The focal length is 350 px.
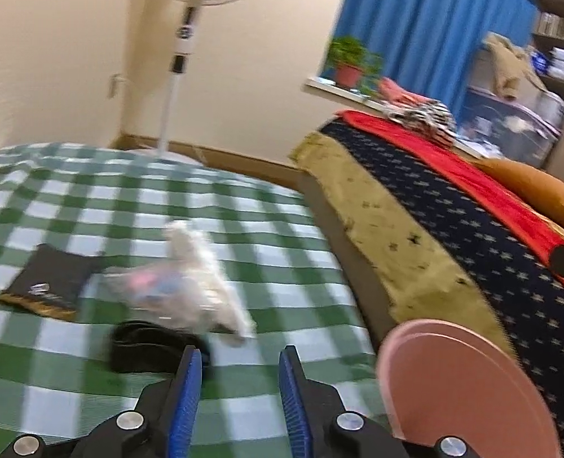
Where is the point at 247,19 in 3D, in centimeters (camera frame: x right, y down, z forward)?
(-11.2, -86.4, 123.4)

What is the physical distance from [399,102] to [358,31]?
64.1cm

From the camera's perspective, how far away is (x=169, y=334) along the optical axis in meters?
0.196

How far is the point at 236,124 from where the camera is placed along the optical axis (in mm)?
1463

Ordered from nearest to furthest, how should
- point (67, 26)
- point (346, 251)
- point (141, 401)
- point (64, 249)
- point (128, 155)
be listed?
point (141, 401), point (64, 249), point (128, 155), point (67, 26), point (346, 251)

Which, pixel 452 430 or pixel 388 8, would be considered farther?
pixel 388 8

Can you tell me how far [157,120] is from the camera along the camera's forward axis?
137.4 centimetres

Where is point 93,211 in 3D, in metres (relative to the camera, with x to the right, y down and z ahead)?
(-0.197, -0.023, 0.329)

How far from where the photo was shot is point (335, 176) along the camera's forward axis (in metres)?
0.933

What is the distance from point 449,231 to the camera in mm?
505

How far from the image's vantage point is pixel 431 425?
0.379 meters

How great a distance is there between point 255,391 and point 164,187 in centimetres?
29.5

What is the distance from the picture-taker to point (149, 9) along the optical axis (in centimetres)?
113.4

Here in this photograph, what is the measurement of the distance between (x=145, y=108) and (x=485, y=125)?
211.9 cm

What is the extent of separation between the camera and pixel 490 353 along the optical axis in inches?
13.66

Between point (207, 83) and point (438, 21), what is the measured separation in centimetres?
172.1

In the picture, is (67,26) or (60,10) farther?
(67,26)

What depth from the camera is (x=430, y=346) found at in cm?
35.5

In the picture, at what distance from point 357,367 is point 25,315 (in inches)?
9.50

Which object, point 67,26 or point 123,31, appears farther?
point 123,31

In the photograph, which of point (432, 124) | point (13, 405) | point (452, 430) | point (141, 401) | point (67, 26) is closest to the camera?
point (141, 401)

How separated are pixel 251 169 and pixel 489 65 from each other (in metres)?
1.850

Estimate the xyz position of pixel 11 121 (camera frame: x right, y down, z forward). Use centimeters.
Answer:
(-42.6, -19.2, 41.8)
